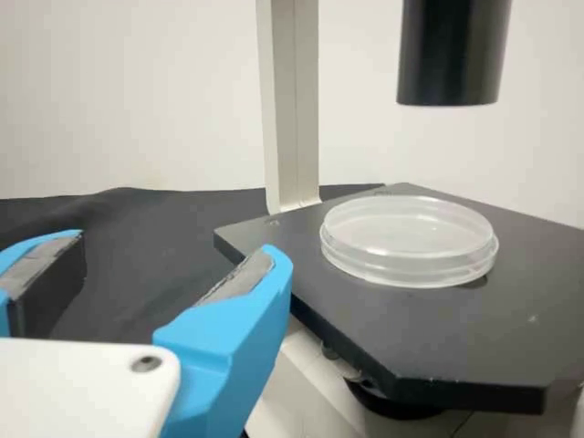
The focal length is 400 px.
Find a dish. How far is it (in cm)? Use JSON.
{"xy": [408, 239], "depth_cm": 21.4}
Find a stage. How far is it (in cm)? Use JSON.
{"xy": [474, 338], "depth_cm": 15.0}
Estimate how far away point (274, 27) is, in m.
0.28
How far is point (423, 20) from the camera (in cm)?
17.5
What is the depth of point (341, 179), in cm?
100.1
